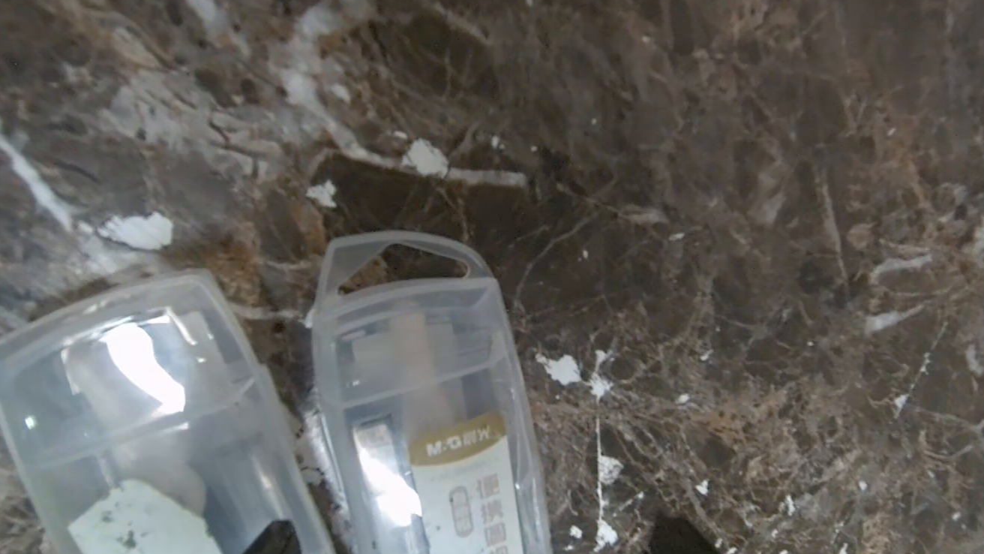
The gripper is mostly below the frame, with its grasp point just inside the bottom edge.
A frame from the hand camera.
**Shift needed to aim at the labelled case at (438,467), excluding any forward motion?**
0.8 centimeters to the left and 0.1 centimeters up

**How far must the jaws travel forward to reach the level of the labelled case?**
1.8 centimeters

